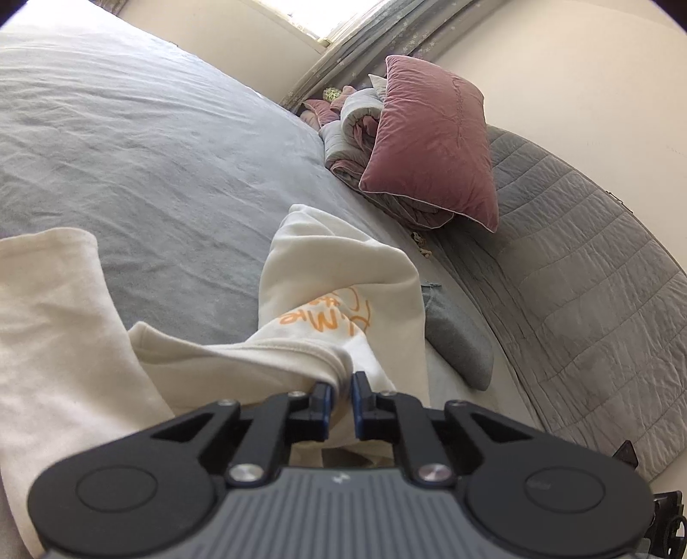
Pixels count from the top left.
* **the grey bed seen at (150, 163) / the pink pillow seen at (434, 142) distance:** 28.7 in
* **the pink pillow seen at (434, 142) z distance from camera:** 30.6 in
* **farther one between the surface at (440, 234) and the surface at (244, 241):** the surface at (440, 234)
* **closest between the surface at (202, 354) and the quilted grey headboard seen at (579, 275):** the surface at (202, 354)
